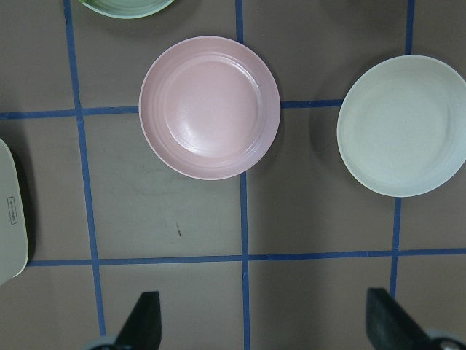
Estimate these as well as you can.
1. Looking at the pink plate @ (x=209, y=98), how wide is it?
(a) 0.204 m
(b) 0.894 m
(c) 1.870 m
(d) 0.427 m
a
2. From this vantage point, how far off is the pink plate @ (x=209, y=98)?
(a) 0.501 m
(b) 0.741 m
a
